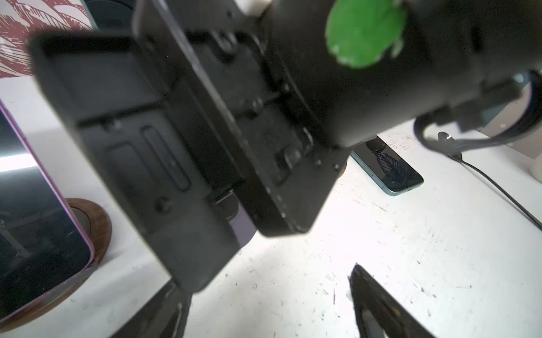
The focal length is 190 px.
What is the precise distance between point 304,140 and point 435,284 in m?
0.219

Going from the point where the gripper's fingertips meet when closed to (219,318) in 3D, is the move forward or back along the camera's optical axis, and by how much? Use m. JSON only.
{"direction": "forward", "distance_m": 0.045}

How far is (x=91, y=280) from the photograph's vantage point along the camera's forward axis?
144 millimetres

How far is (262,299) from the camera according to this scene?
0.152m

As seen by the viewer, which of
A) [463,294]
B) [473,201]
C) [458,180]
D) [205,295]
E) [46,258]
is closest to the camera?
[46,258]

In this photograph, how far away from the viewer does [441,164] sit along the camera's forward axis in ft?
1.019

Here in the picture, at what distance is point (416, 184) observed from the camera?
26.0 cm

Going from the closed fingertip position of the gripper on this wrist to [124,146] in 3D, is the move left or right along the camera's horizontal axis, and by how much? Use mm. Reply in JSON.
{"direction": "left", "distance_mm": 36}

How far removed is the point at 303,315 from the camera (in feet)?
0.489

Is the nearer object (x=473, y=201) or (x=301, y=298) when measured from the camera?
(x=301, y=298)

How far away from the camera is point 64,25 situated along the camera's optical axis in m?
0.335

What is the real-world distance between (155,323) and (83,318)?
0.390 ft

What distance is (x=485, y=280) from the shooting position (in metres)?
0.188

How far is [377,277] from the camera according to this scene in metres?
0.176

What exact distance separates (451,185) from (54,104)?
0.396 meters

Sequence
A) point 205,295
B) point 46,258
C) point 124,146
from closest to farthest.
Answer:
point 124,146, point 46,258, point 205,295

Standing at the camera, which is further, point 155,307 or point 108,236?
point 108,236

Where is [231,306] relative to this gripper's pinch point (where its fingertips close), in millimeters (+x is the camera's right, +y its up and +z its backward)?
(-29, -52, -51)

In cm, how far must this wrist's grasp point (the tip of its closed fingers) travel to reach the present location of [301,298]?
8.4

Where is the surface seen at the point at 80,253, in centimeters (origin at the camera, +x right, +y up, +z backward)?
(-12.2, -5.4, -12.3)

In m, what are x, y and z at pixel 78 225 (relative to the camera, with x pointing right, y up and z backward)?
(-0.125, -0.037, -0.124)

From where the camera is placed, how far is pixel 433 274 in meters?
0.185

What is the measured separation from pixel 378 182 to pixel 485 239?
0.413 feet

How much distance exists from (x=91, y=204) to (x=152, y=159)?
0.190 m

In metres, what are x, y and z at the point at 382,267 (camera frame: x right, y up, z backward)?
(0.108, -0.092, -0.183)

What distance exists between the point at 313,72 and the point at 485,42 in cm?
3.1

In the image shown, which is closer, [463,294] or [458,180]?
[463,294]
